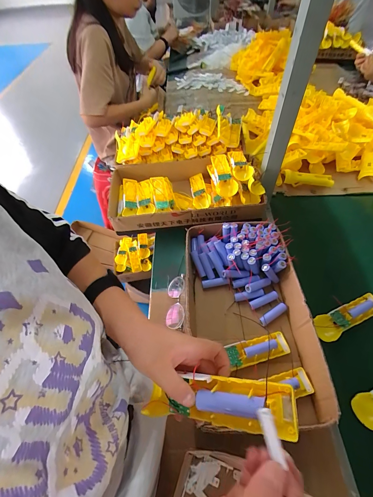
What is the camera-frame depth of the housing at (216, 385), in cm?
24.3
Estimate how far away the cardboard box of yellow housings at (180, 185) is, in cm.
70.1
